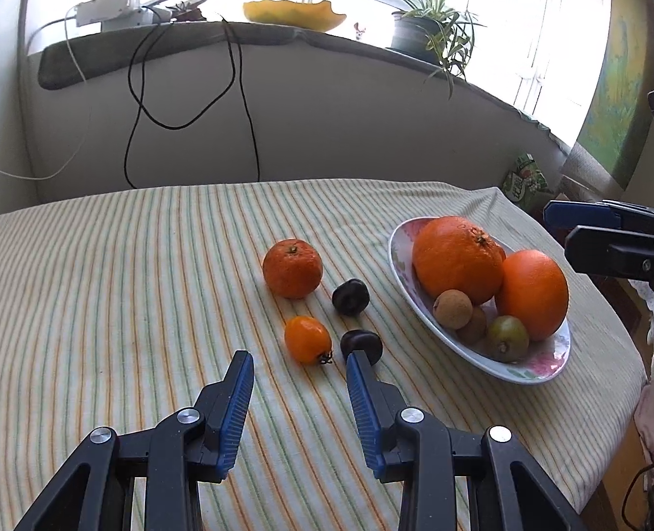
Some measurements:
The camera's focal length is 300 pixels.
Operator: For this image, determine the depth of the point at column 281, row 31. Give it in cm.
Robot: Around 37cm.
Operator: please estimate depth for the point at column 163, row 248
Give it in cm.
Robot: About 21cm.
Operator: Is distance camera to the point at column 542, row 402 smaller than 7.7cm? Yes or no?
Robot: No.
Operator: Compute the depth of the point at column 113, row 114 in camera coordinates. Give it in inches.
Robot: It's 13in away.
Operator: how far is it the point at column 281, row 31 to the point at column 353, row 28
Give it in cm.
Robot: ~87cm
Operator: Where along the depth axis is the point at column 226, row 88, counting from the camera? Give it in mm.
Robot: Its depth is about 397mm.
